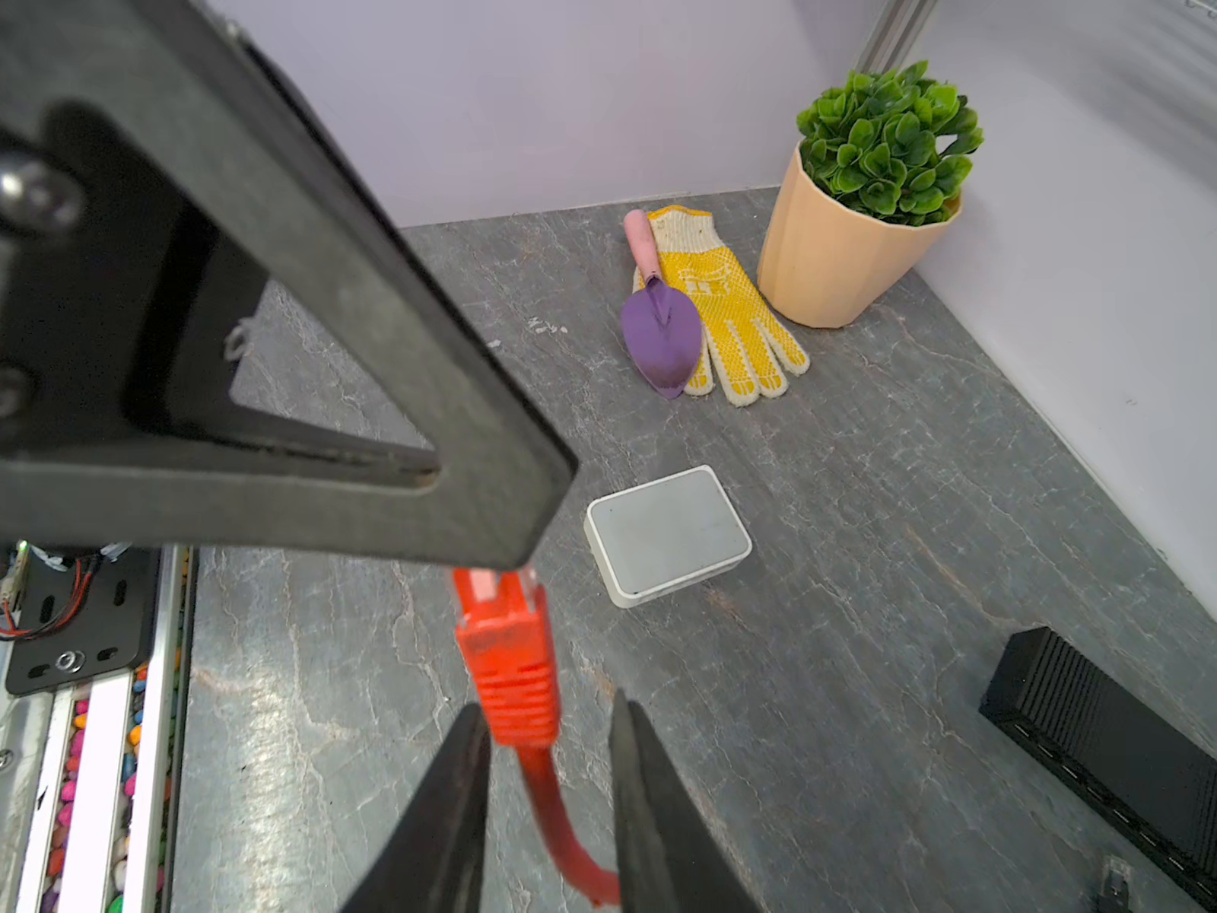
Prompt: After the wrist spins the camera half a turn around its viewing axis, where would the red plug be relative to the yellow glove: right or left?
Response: Right

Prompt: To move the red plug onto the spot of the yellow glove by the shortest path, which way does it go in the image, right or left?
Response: Right

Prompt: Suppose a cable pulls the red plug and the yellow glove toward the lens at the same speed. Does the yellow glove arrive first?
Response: No

